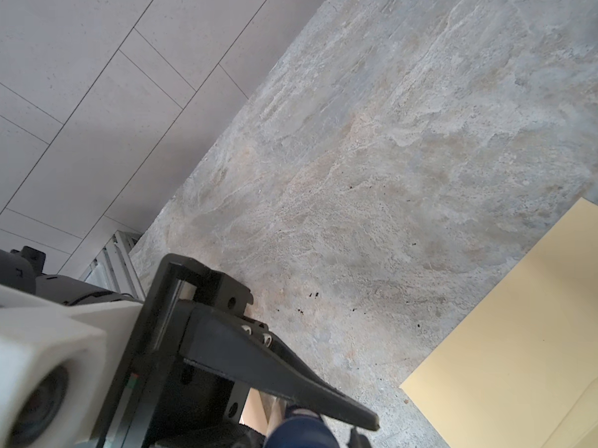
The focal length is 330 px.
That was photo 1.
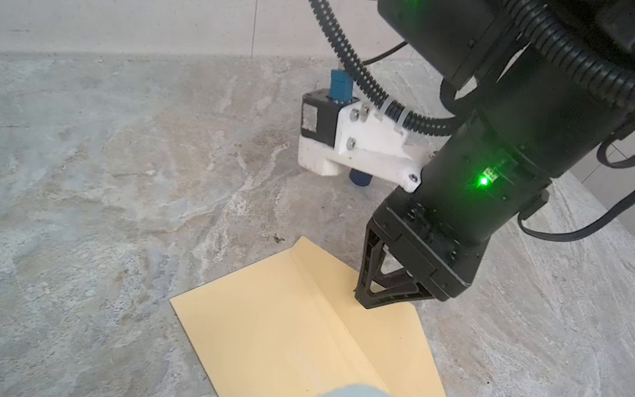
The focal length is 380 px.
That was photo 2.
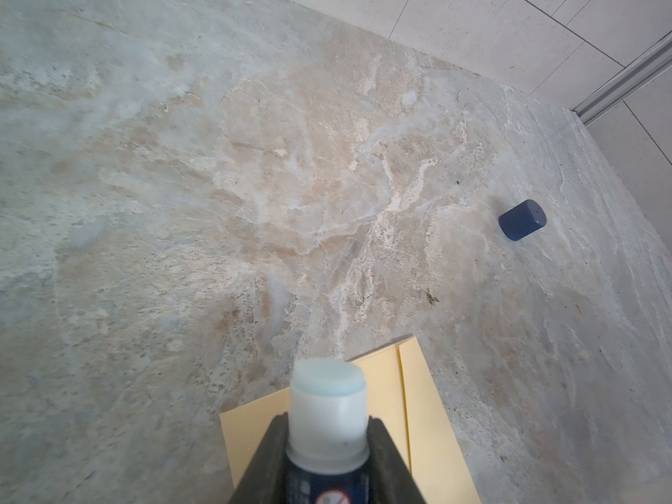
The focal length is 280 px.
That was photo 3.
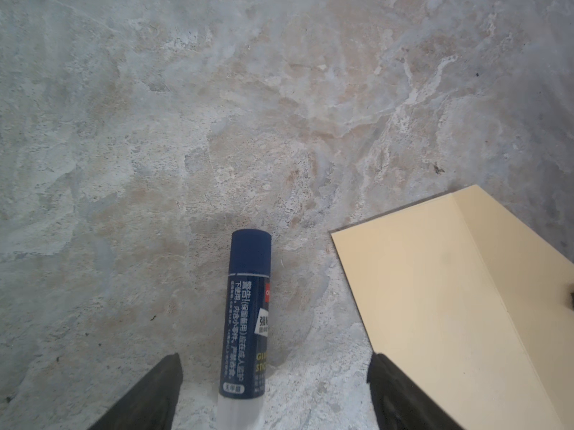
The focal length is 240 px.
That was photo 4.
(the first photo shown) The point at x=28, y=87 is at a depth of 0.503 m.
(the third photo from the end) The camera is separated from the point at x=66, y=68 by 0.433 m.
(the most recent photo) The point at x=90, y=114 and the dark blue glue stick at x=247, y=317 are 0.173 m apart.
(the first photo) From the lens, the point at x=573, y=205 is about 0.284 m away.
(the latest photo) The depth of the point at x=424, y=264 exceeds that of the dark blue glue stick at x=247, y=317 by 0.059 m.
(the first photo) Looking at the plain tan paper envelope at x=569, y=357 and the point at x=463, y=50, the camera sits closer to the plain tan paper envelope at x=569, y=357.
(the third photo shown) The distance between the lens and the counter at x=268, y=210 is 0.158 m.
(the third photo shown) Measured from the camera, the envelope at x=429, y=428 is 0.144 m away.
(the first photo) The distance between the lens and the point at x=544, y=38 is 0.365 m.
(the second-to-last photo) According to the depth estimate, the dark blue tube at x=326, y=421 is 0.070 m from the camera.
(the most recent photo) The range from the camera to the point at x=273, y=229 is 0.169 m.
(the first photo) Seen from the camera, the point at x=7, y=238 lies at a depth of 0.569 m.
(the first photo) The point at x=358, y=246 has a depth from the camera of 0.377 m.
